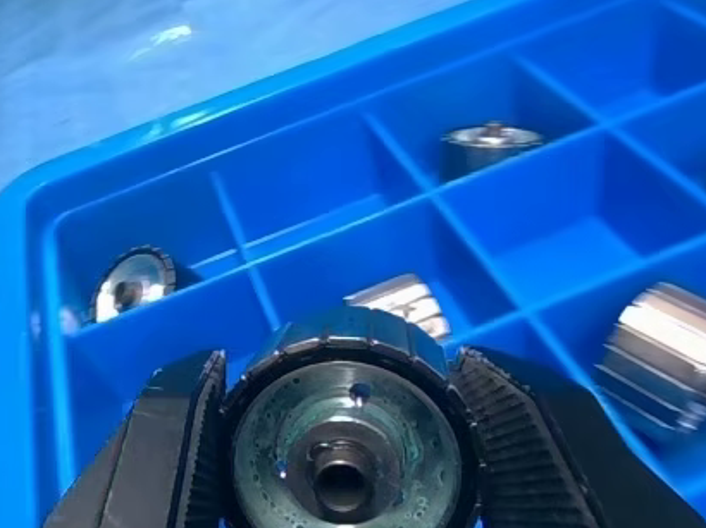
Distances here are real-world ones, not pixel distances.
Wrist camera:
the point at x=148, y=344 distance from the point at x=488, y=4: 148 mm
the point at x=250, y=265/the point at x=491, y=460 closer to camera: the point at x=491, y=460
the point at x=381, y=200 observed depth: 241 mm
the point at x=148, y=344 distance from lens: 187 mm
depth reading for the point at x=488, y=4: 224 mm
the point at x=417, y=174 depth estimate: 206 mm
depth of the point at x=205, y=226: 226 mm
